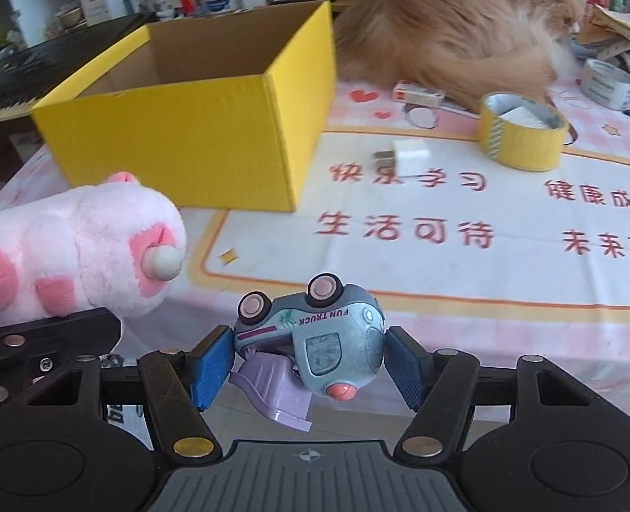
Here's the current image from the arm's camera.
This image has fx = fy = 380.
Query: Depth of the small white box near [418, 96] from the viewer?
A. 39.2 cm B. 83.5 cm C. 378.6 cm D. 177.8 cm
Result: A
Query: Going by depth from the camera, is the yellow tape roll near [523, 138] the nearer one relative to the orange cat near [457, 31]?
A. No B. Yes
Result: B
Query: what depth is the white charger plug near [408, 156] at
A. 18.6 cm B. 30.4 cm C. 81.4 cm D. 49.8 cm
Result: B
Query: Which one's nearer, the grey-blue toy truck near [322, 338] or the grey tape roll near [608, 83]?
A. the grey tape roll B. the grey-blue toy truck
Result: B
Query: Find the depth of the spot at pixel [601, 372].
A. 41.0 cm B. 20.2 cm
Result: B
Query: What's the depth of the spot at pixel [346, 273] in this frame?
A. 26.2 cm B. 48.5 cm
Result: A
